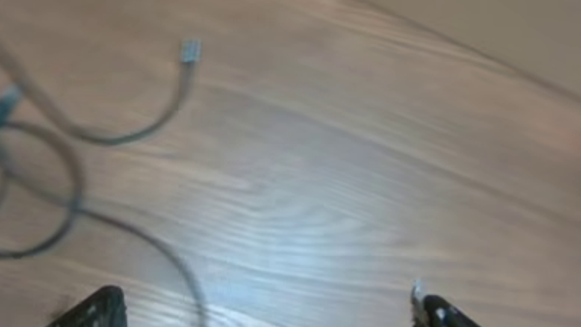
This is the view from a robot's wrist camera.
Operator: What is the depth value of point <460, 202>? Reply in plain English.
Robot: The picture puts point <460, 202> at a depth of 56.3cm.
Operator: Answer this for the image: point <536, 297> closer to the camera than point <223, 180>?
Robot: No.
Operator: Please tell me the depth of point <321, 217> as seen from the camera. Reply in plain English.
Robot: In this image, the depth of point <321, 217> is roughly 51.1cm.
